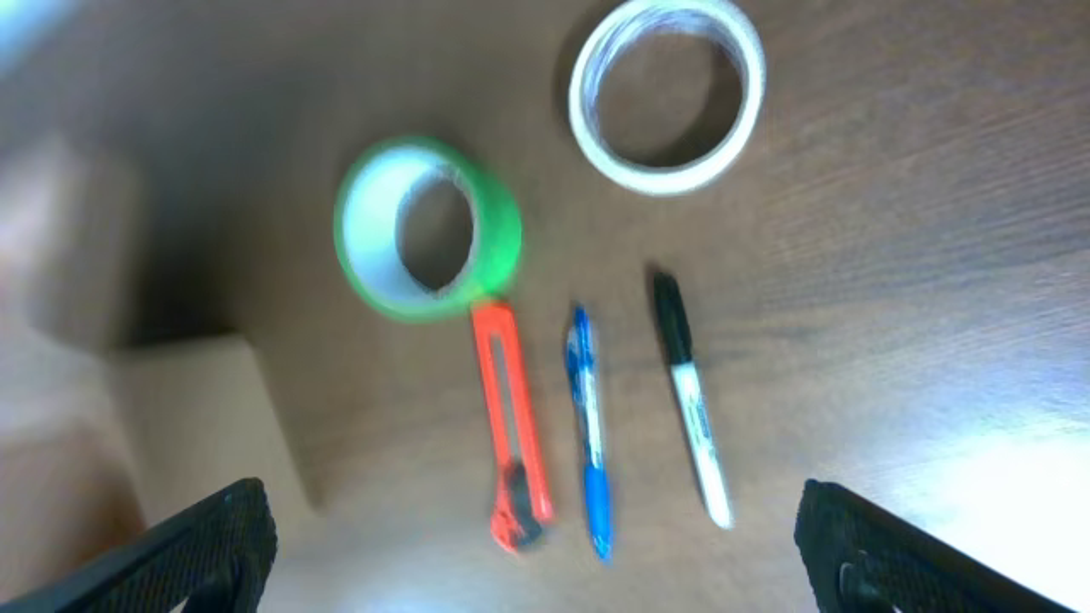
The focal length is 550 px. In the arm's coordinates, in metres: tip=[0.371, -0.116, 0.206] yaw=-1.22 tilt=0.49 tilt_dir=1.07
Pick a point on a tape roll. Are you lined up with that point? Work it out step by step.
Tape roll: pixel (402, 164)
Going straight down, the gripper lands at: (672, 348)
Offset right in the image ≈ -0.137 m
Offset up in the image ≈ 0.095 m
Image right, in the arm's axes = (cos(yaw), sin(yaw)) = (cos(-1.22), sin(-1.22)) = (0.344, -0.939)
Image up, in the arm's axes = (-sin(yaw), cos(yaw)) = (0.939, 0.344)
Move = offset right × image right + offset up × image up = -0.137 × (0.344, -0.939) + 0.095 × (0.939, 0.344) = (0.042, 0.161) m
New position = tip + move = (0.371, -0.116) + (0.042, 0.161) = (0.413, 0.045) m
Distance to move = √(0.042² + 0.161²) = 0.166 m
Lined up (within 0.02 m)? 0.166 ≥ 0.02, so no
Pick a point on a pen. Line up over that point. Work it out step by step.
Pen: pixel (671, 320)
Going straight down, the gripper lands at: (672, 348)
Offset right in the image ≈ 0.000 m
Offset up in the image ≈ 0.014 m
Image right, in the arm's axes = (cos(yaw), sin(yaw)) = (cos(-1.22), sin(-1.22)) = (0.344, -0.939)
Image up, in the arm's axes = (-sin(yaw), cos(yaw)) = (0.939, 0.344)
Move = offset right × image right + offset up × image up = 0.000 × (0.344, -0.939) + 0.014 × (0.939, 0.344) = (0.013, 0.005) m
New position = tip + move = (0.371, -0.116) + (0.013, 0.005) = (0.384, -0.111) m
Distance to move = √(0.013² + 0.005²) = 0.014 m
Already lined up (within 0.02 m)? 0.014 < 0.02, so yes
